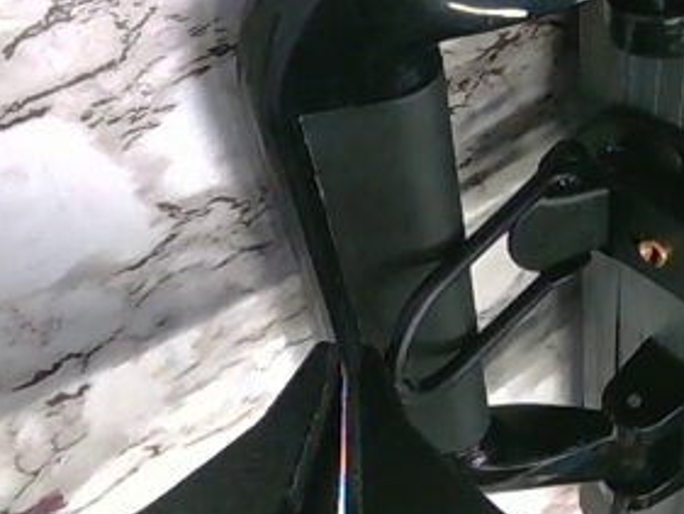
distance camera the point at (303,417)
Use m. 0.111 m.
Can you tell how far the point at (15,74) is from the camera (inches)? 4.5 in.
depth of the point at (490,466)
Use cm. 19.1 cm.
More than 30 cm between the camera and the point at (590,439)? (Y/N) N.
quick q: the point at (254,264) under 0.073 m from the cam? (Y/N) N.
